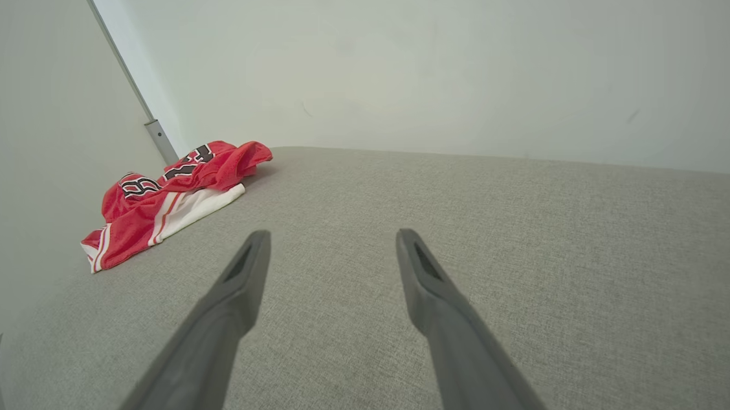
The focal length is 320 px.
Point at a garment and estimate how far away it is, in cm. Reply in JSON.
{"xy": [164, 200], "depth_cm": 37.5}
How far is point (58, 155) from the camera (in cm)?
82.0
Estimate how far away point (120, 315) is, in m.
0.280
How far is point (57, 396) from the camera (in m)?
0.229
